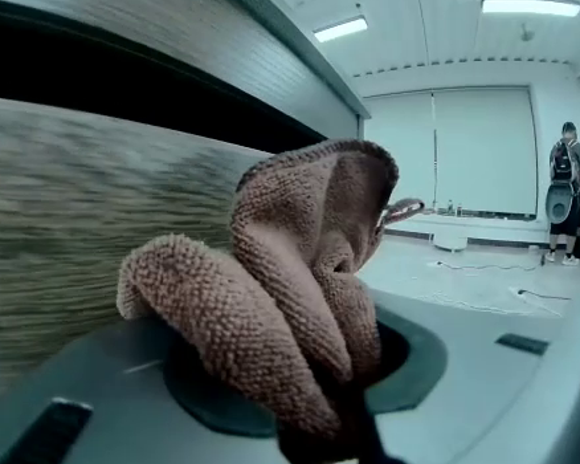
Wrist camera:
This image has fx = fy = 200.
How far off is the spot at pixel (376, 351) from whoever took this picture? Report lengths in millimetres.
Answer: 72 mm
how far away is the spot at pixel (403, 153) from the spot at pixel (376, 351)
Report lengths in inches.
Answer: 135.7 in
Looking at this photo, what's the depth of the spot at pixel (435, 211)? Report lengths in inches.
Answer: 101.0 in
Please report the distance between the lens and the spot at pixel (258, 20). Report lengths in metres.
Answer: 0.070 m
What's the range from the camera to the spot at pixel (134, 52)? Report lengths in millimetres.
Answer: 41 mm
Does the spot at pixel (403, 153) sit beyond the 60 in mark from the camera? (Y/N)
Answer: Y
